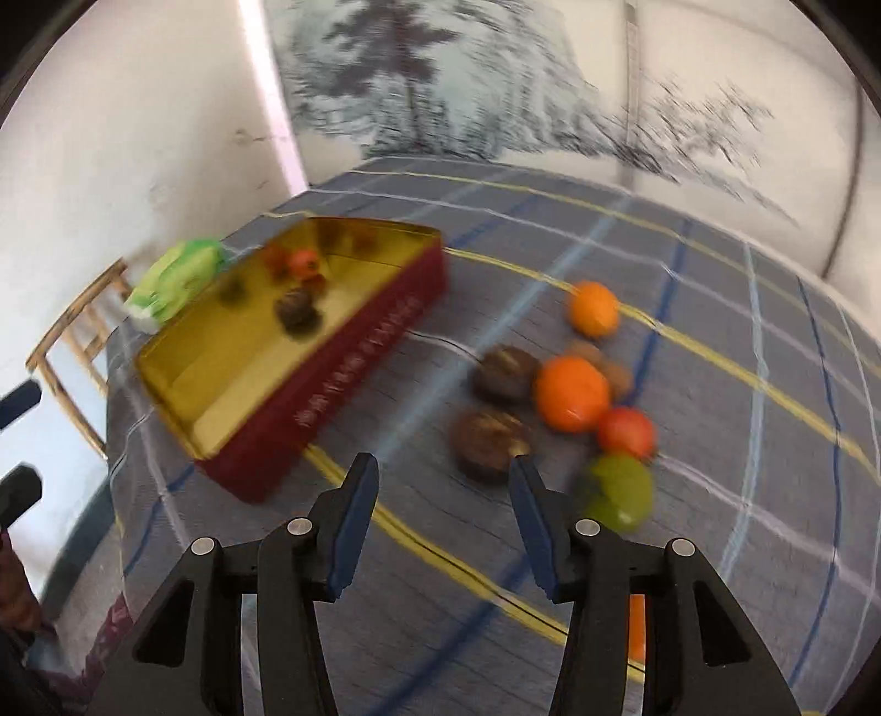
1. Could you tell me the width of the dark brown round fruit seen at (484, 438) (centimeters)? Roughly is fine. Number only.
4
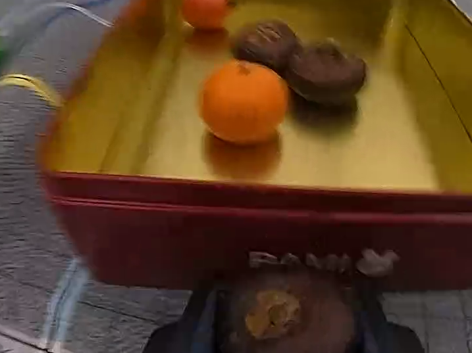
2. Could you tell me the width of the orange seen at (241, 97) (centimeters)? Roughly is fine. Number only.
4
